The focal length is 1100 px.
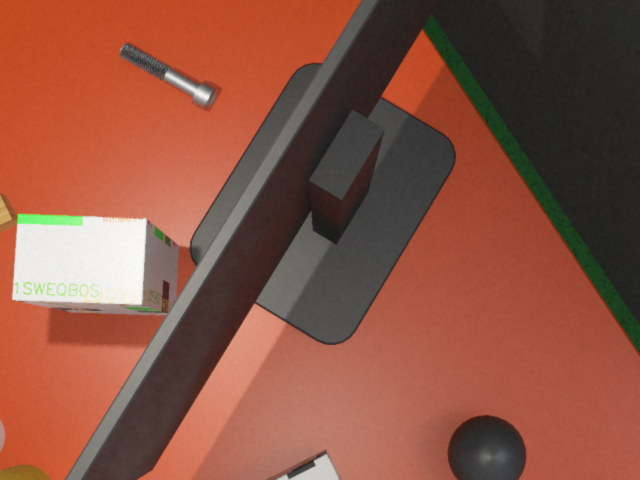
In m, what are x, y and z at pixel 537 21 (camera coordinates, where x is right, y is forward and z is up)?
(0.250, 1.268, 0.251)

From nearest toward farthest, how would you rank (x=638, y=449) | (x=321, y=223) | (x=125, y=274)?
(x=125, y=274)
(x=321, y=223)
(x=638, y=449)

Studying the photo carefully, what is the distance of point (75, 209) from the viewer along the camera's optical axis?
3.287 ft

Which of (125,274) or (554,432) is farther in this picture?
(554,432)

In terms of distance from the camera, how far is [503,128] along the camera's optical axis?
163.6cm

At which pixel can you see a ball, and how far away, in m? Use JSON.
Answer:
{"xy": [486, 450], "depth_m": 0.912}

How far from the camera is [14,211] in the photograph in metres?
1.00

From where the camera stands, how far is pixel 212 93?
0.99 meters

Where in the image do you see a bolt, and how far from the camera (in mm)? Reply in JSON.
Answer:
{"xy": [171, 77], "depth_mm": 995}

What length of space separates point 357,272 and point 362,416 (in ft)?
0.42

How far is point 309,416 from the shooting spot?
3.216 ft

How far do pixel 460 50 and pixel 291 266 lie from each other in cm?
74.6

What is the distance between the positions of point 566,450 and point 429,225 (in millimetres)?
233

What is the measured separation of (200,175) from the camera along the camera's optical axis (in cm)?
100.5

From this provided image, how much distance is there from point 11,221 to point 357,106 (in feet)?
1.24

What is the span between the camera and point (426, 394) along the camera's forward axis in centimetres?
98.2

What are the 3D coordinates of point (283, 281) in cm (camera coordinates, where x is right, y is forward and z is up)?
(-3.3, 98.4, -3.7)

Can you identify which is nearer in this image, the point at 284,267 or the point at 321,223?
the point at 321,223

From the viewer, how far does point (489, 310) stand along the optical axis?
991mm
